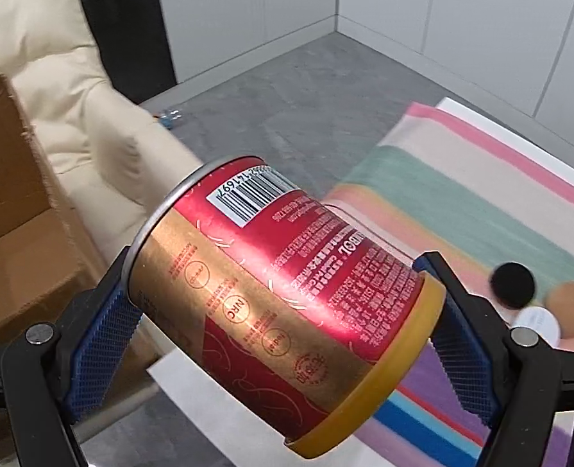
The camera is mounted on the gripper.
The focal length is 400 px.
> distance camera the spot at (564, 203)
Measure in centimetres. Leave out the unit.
43.0
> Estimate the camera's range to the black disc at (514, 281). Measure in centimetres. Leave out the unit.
37.1
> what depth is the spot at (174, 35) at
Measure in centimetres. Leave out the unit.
105.7
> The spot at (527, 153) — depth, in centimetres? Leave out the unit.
47.9
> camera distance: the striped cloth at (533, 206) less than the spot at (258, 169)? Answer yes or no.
No.
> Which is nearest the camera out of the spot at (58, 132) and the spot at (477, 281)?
spot at (477, 281)
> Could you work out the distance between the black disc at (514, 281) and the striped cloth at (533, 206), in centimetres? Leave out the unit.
12.4
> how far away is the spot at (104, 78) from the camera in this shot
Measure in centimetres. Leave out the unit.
50.0
